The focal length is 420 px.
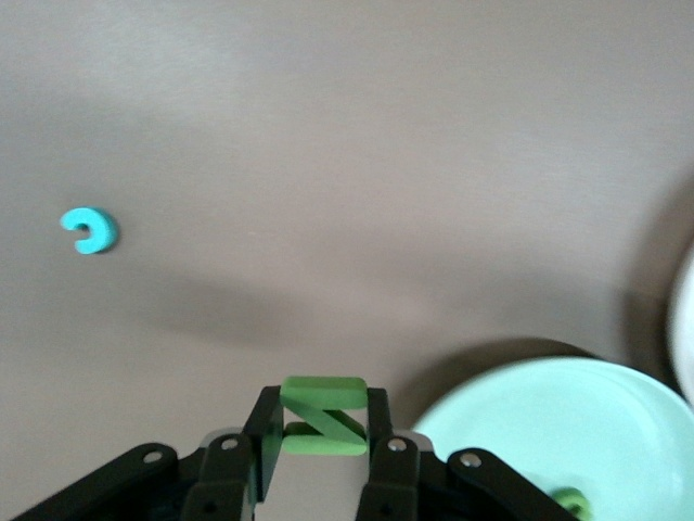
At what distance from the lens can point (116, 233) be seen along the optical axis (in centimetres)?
23.1

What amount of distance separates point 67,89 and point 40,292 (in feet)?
0.372

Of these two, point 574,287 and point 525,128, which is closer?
point 525,128

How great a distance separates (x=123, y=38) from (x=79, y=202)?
88 mm

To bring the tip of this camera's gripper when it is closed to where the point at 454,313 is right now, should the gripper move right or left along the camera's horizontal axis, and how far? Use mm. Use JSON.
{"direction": "right", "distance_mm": 71}

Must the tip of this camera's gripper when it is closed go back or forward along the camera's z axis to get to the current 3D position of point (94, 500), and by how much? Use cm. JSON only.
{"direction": "back", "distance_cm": 7.2}

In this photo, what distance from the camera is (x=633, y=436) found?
0.854 feet

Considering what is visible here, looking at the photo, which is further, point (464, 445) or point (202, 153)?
point (464, 445)

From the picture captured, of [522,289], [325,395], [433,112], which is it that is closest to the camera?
[325,395]

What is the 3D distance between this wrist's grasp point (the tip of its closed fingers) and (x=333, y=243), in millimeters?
102

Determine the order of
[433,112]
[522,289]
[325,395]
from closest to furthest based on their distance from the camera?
[325,395] < [433,112] < [522,289]

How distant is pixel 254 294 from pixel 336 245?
0.181 ft

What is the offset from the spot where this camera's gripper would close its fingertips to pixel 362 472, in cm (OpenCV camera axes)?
(1.8, 7.2, 10.6)

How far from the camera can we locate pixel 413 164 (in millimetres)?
225

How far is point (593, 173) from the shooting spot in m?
0.227

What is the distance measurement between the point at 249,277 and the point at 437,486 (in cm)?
16.1

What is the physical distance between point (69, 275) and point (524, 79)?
269 mm

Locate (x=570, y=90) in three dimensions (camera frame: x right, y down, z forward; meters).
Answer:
(0.115, -0.091, 0.217)

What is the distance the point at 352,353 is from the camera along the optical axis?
251 mm

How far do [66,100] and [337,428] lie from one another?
21.1 cm

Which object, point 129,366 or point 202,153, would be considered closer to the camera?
point 202,153

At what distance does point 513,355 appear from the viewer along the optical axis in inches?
9.95

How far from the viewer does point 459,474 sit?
10.5cm

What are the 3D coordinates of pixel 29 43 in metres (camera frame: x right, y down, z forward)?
(-0.159, -0.110, 0.208)

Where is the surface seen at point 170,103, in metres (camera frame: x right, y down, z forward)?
(-0.093, -0.083, 0.216)

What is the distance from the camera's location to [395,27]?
0.684ft

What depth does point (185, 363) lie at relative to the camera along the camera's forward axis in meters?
0.250
